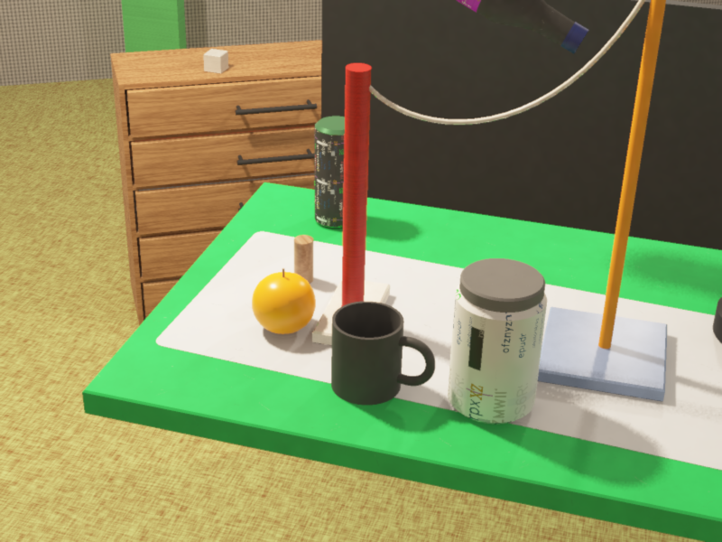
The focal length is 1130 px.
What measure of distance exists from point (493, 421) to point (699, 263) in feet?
1.444

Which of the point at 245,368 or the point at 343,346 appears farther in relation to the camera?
the point at 245,368

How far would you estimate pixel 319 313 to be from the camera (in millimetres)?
1253

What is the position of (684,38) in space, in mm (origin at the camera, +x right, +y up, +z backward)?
(451, 324, -1578)

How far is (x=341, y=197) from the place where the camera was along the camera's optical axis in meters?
1.404

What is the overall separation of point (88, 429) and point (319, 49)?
92.5 centimetres

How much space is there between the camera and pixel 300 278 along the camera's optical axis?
1.200 meters

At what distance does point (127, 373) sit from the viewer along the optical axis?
1144 mm

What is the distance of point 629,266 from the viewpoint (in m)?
1.362

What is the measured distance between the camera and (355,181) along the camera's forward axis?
3.770 feet

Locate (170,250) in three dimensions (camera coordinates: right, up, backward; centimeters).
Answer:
(-40.4, 4.3, -239.5)

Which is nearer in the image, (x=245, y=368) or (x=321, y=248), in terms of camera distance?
(x=245, y=368)

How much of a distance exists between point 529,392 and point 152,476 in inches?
44.66

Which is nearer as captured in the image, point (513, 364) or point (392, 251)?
point (513, 364)

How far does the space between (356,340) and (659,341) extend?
1.117ft

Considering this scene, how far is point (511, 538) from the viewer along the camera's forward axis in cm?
192.4

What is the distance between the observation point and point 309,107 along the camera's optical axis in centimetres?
228.4
